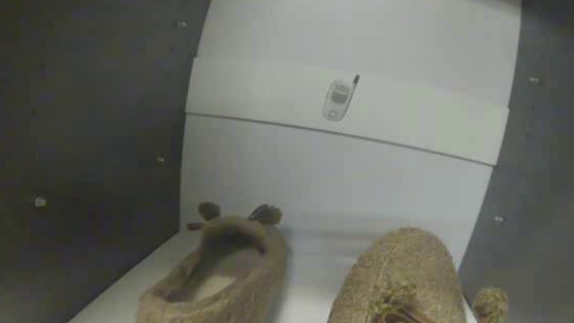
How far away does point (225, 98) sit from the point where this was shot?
0.355 m.
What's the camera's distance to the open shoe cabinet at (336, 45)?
0.329 m.
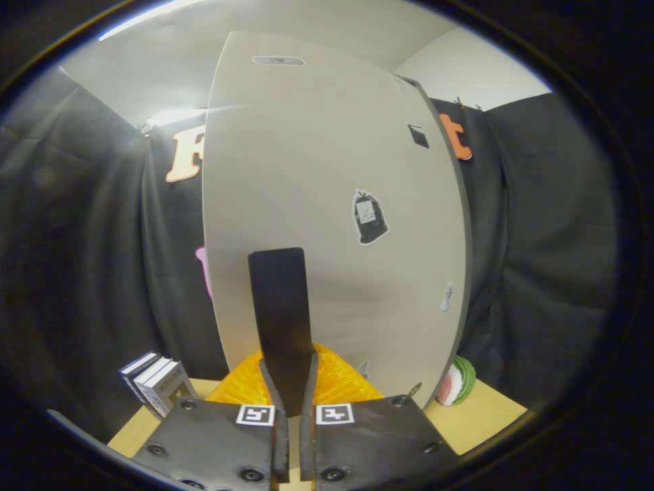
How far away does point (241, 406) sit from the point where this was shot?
0.058 m.
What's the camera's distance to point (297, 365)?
0.111 m.
